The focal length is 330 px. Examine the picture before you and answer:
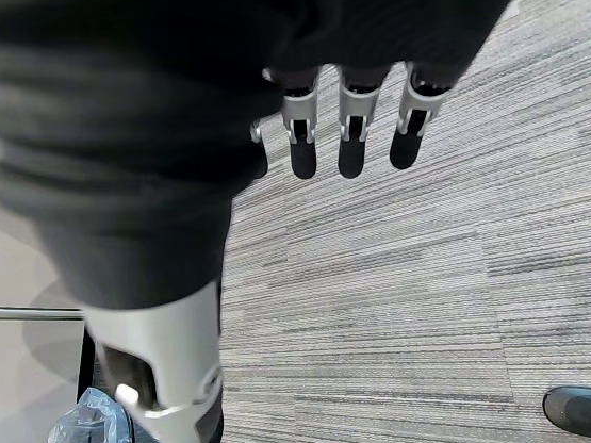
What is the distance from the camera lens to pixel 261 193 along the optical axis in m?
0.968

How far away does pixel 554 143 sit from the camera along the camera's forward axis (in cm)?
58.7

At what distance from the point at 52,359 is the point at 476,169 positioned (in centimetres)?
154.5

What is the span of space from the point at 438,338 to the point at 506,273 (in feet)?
0.542

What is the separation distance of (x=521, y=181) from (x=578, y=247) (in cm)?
13.8

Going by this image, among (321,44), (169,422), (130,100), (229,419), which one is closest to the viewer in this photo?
(130,100)

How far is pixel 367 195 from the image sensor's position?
0.767 metres

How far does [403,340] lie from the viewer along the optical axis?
0.659 metres

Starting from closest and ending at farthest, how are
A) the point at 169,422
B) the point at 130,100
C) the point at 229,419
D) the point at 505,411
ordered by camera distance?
the point at 130,100
the point at 169,422
the point at 505,411
the point at 229,419

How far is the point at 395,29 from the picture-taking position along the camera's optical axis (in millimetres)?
69

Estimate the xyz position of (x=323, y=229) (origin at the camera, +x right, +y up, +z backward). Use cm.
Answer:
(6.7, -1.9, -81.7)

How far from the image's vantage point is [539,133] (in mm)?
604

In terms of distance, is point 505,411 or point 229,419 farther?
point 229,419

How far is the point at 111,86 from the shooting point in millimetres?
49

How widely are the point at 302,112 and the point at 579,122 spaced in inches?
24.77

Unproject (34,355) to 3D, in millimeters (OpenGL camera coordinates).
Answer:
(-974, -499, -1213)

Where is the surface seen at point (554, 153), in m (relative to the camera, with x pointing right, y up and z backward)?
(0.435, 0.113, -0.583)

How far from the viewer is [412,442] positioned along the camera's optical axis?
2.009 ft

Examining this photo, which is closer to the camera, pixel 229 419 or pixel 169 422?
pixel 169 422

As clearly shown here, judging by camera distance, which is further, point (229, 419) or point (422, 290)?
point (229, 419)

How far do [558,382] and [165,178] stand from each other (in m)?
0.684

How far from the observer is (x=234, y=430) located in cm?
85.0

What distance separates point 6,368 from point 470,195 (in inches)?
60.80
